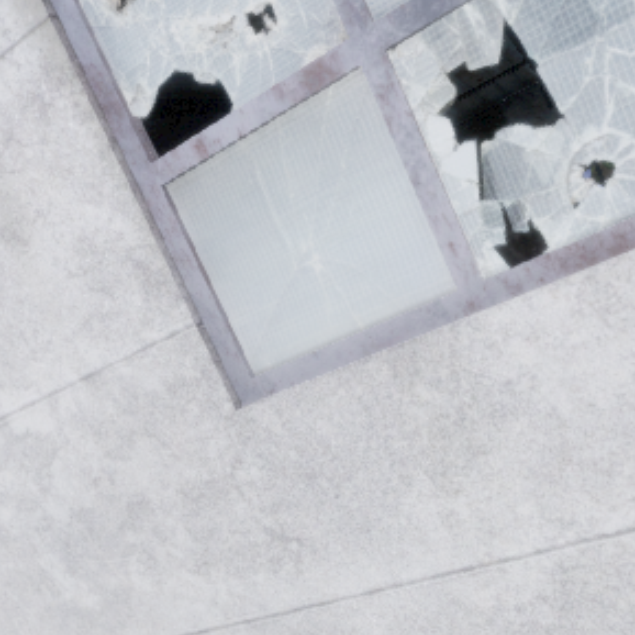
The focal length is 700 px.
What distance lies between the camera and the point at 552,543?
103 inches

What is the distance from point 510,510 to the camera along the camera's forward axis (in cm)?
265

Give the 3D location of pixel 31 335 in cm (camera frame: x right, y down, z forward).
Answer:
(-135, 10, 346)

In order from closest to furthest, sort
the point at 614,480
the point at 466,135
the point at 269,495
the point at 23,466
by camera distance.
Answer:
the point at 614,480, the point at 269,495, the point at 23,466, the point at 466,135

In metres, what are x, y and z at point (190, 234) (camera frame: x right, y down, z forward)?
(-0.54, -0.34, 3.13)

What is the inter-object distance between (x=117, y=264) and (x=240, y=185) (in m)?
13.5

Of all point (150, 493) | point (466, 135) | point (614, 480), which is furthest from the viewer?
point (466, 135)

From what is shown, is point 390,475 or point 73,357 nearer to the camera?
point 390,475

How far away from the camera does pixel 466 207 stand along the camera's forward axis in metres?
18.5

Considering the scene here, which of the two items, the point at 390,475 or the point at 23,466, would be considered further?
the point at 23,466

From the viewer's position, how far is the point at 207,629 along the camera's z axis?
134 inches

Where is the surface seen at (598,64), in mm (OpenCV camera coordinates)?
(6679, -5872, 16686)

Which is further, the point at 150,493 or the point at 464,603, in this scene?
the point at 150,493

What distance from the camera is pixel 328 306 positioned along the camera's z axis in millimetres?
42381

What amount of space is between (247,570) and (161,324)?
1.20 m

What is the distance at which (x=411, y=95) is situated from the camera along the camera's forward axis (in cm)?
1490

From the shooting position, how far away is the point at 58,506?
3.63 metres

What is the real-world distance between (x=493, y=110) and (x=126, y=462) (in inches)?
649

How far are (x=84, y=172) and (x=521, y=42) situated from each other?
1278cm

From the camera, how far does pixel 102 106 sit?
3124 millimetres

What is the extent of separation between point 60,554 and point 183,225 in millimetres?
1904

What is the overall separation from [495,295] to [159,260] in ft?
4.70

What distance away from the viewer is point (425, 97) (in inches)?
604
